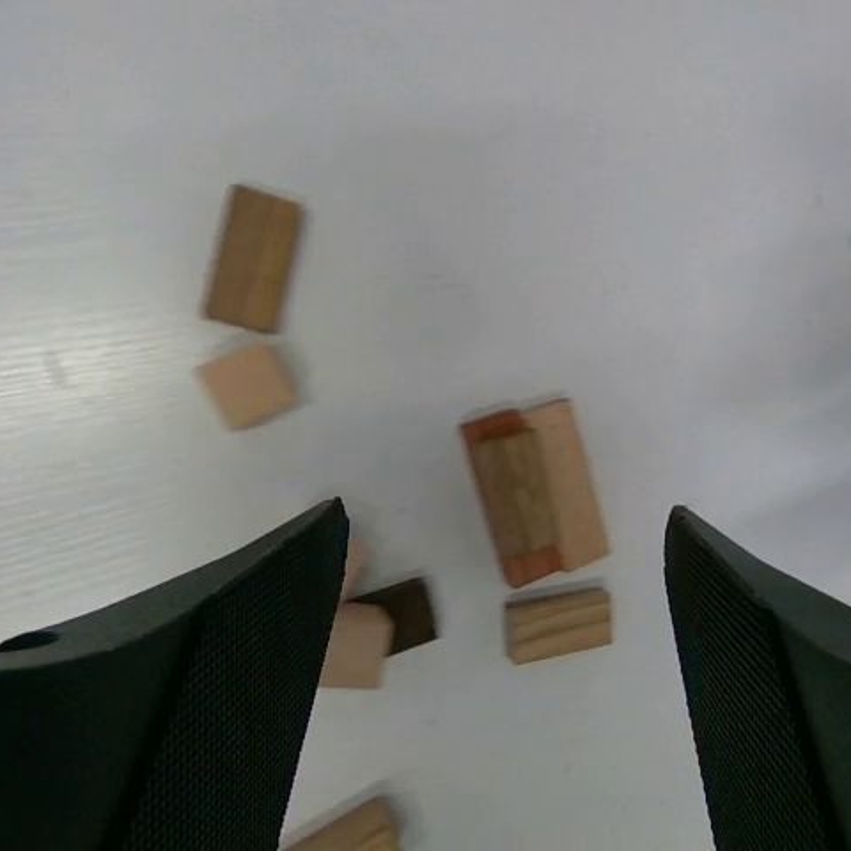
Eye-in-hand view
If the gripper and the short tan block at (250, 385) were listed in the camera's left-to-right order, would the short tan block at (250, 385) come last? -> no
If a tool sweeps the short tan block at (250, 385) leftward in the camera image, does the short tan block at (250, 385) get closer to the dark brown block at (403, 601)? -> no
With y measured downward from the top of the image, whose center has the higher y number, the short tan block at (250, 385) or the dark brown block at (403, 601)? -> the dark brown block
